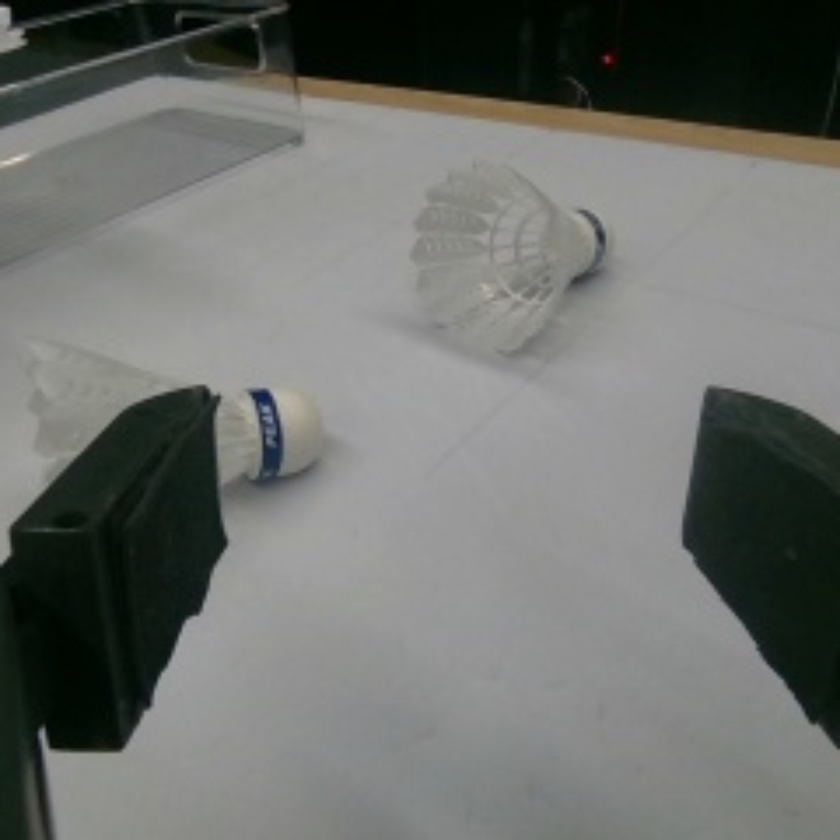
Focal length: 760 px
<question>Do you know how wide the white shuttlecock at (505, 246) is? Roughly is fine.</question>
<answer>Something like 57 mm.</answer>
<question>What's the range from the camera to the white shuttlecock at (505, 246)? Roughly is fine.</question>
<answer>Depth: 267 mm.</answer>
